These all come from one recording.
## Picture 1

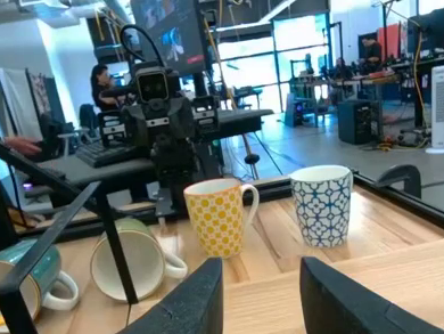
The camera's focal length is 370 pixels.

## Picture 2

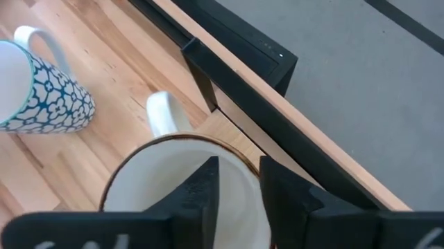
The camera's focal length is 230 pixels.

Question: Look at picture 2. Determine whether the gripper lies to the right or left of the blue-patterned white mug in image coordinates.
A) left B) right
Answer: B)

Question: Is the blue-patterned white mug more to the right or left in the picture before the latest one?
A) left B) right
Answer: B)

